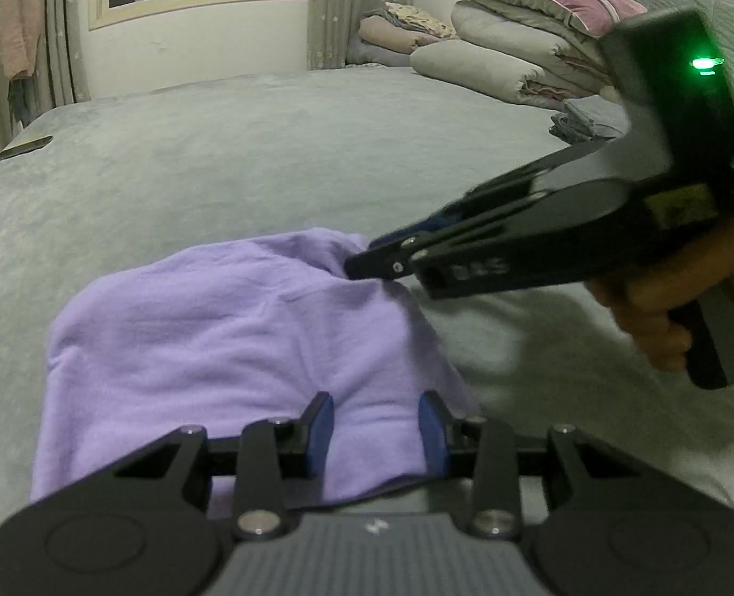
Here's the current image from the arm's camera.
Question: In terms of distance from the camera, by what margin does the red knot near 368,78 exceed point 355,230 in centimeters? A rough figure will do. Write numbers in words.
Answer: Not visible

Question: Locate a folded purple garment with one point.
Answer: 228,349

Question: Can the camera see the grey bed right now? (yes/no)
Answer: Yes

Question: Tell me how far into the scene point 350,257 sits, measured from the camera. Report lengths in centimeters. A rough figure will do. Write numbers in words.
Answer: Twenty centimetres

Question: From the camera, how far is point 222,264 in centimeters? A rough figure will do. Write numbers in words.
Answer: Twenty centimetres

